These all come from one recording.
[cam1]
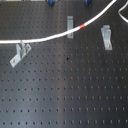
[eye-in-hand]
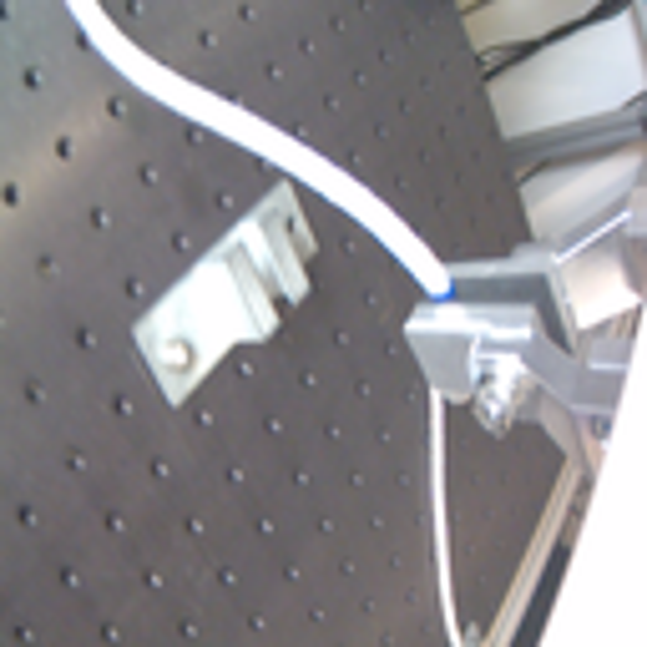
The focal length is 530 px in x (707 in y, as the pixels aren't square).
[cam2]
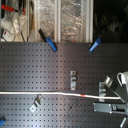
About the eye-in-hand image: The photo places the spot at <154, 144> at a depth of 202mm.
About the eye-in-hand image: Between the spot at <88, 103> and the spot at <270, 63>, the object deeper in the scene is the spot at <270, 63>.
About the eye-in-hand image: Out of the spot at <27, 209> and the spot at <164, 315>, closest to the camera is the spot at <27, 209>.
